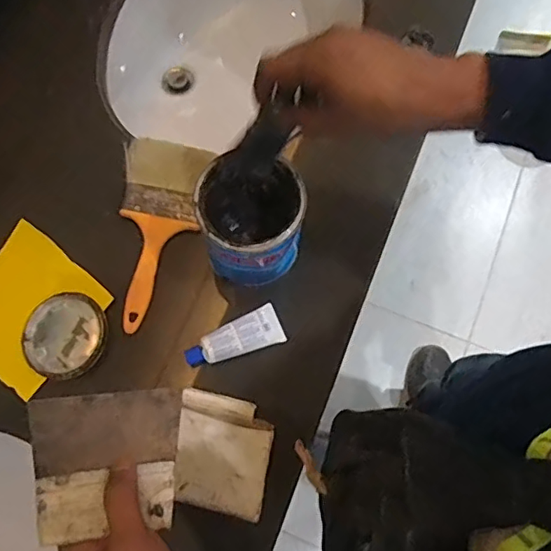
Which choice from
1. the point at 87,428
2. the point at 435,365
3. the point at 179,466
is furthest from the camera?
the point at 435,365

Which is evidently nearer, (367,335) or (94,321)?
(94,321)

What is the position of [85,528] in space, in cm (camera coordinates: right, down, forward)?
(-12.4, 16.5, 35.1)

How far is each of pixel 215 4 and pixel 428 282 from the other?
92.7cm

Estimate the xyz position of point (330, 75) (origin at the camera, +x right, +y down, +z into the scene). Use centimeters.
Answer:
(3.8, -13.8, 37.3)

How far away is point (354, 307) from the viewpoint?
2.081 ft

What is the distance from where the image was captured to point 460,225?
60.50 inches

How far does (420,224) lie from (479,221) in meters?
0.170

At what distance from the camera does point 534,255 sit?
5.010ft

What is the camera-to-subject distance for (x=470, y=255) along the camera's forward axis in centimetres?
152.4

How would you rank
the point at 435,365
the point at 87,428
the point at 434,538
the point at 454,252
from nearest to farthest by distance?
the point at 434,538
the point at 87,428
the point at 435,365
the point at 454,252

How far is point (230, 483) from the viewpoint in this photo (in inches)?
21.72

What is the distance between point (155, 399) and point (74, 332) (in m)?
0.222

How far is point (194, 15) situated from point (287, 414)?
677 mm

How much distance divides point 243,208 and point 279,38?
454 mm

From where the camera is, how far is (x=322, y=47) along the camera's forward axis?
0.372 meters

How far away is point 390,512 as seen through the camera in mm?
282

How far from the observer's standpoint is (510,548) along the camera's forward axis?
0.257 metres

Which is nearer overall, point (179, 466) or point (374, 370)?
point (179, 466)

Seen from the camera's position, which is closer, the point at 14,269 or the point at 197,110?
the point at 14,269

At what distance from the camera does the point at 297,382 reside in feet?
1.958

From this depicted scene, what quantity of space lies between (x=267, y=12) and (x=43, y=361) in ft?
2.202

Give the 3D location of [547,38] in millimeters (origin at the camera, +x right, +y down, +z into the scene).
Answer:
(823, -716, 1660)
